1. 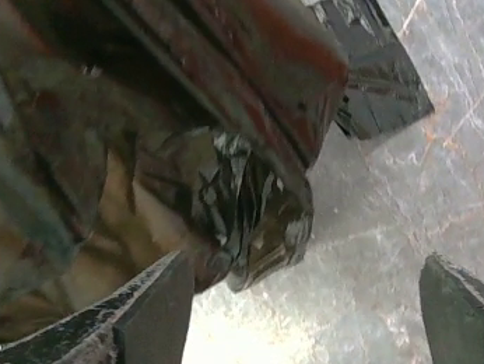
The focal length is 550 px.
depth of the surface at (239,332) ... 0.416 m.
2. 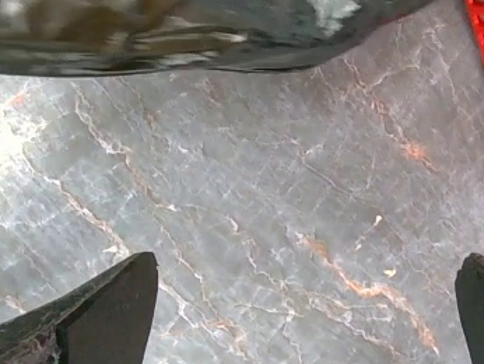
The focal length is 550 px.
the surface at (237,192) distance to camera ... 0.368 m.
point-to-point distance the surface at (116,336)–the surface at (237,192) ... 0.248 m.
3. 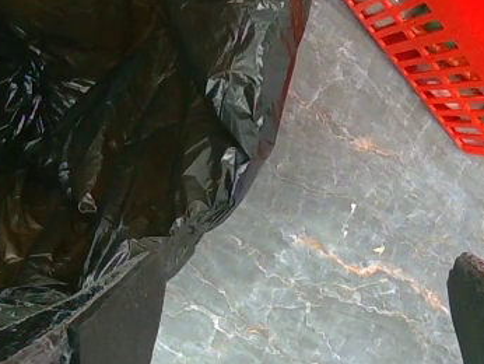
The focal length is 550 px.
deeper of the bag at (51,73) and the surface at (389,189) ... The surface at (389,189).
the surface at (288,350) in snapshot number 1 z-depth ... 0.406 m.
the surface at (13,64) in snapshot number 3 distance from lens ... 0.343 m.
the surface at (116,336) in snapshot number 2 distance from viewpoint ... 0.122 m.
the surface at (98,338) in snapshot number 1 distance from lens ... 0.093 m.
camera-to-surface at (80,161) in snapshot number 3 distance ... 0.263 m.
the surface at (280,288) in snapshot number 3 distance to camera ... 0.463 m.
